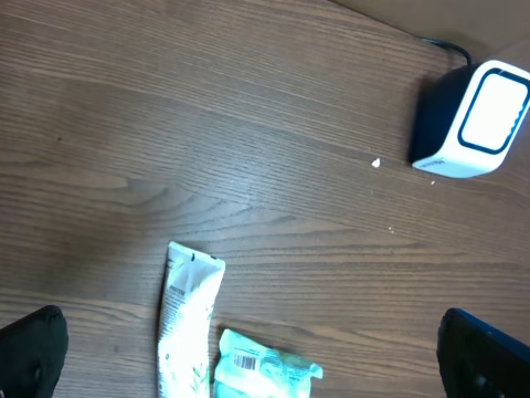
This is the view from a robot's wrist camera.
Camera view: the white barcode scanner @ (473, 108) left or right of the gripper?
right

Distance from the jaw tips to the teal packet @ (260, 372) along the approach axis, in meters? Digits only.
0.175

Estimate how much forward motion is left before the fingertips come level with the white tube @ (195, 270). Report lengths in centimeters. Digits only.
20.2

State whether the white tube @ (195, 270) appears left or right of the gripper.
left

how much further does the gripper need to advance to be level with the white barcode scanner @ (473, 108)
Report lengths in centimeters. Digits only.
31.8

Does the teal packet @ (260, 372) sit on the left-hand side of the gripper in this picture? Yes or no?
No

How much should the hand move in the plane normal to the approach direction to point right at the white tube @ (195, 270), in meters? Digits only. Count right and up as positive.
(-0.048, -0.134)

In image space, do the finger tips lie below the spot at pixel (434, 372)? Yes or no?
No

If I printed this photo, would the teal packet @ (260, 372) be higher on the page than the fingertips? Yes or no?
No

